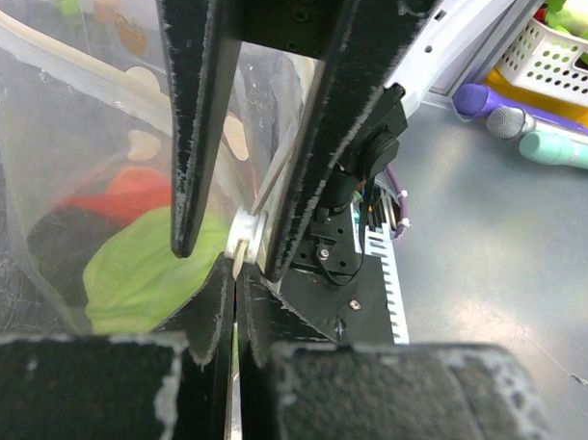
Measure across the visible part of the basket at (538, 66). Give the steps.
Real span ≈ 8.6 cm
Opposite edges: (563, 101), (585, 41)
Span in pixels = √((585 - 563)² + (101 - 41)²) = 64 px
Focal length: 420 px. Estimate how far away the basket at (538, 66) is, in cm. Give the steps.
Distance = focal length · real span / span in pixels = 420 · 8.6 / 64 = 56.4 cm
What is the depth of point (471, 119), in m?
0.65
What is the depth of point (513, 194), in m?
0.55
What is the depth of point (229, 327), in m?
0.09
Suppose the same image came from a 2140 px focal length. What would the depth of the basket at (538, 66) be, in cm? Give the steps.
Distance = focal length · real span / span in pixels = 2140 · 8.6 / 64 = 287.6 cm
